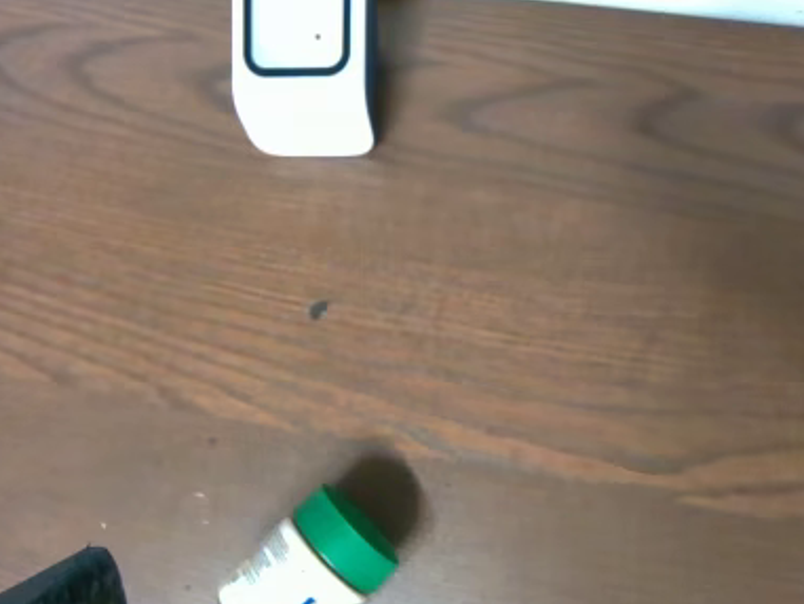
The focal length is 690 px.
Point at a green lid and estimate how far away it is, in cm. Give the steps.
Location: (338, 529)
Opposite edges: (305, 500), (385, 579)
Apparent size = √((385 − 305)² + (579 − 500)²) = 112 px
Actual size ≈ 6.2 cm
Depth = focal length × actual size / apparent size = 690 × 6.2 / 112 = 38.2 cm
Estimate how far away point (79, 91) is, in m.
0.533
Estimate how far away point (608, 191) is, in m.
0.474
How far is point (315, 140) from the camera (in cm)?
48.0
